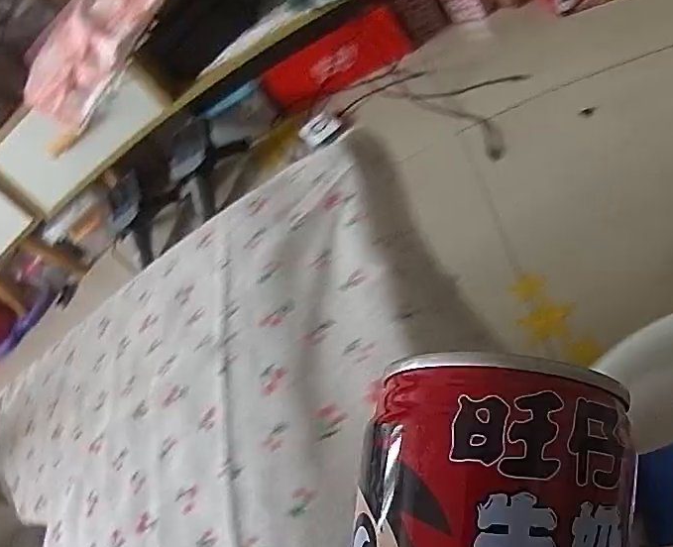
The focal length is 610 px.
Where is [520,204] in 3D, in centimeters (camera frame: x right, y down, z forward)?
(22.7, -9.2, 74.8)

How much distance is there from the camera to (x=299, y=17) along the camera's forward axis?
1039mm

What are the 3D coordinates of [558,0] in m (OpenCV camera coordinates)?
(0.355, -0.509, 0.971)

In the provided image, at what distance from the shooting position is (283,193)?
41.4 centimetres

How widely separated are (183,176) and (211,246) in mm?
774

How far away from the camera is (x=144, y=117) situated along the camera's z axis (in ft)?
3.785

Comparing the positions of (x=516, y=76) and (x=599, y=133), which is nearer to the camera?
(x=599, y=133)

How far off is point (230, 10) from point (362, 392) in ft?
3.411

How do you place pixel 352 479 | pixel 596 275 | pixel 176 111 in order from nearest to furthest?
pixel 352 479, pixel 596 275, pixel 176 111

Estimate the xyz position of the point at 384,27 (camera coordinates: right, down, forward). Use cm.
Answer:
(6.7, -48.7, 113.4)

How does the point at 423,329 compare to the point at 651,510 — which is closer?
the point at 651,510

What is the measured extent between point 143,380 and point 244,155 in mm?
923

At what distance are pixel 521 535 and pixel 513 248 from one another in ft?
2.158

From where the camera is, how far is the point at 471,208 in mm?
792

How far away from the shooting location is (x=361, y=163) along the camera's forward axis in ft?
1.326

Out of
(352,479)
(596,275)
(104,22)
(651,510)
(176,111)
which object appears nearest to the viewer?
(651,510)

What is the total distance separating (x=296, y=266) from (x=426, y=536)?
280 mm

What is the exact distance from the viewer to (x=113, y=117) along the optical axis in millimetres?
1140

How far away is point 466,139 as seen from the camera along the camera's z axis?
893 millimetres

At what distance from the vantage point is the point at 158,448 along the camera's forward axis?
13.16 inches

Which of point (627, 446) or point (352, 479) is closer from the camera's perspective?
point (627, 446)

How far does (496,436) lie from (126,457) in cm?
31.6

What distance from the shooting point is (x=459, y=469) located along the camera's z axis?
8.7 cm
